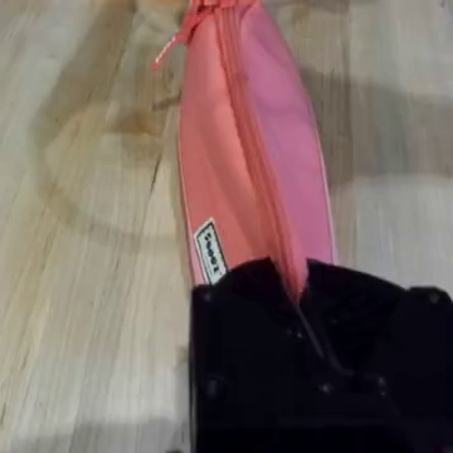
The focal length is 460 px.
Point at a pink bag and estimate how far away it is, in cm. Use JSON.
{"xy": [249, 145], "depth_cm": 21.5}
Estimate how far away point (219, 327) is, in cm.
13.2
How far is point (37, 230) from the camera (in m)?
0.303
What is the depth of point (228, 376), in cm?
11.3
